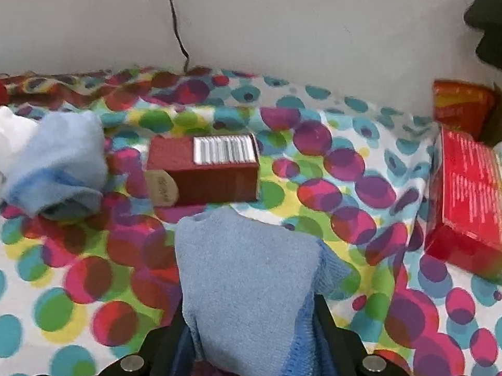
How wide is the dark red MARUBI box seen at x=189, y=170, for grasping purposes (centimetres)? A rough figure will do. About 4 cm across.
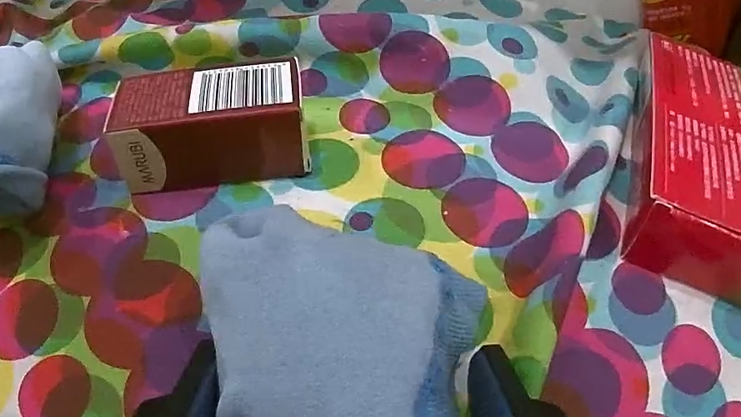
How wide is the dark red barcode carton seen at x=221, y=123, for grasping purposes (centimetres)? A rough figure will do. About 4 cm across.
